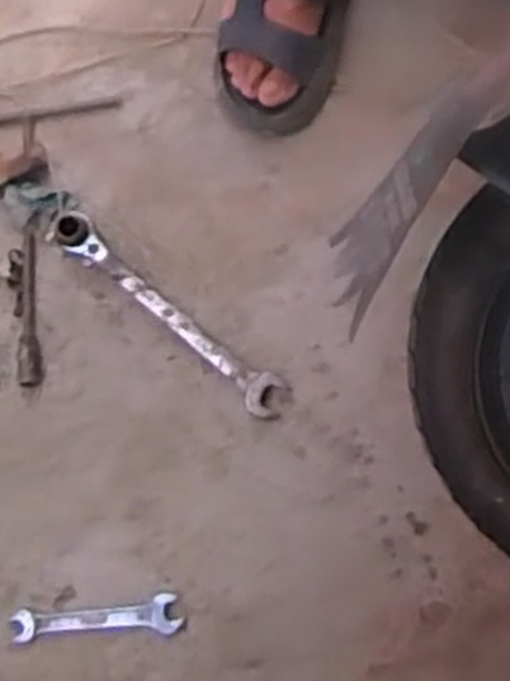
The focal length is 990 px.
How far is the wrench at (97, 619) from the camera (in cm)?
87.2
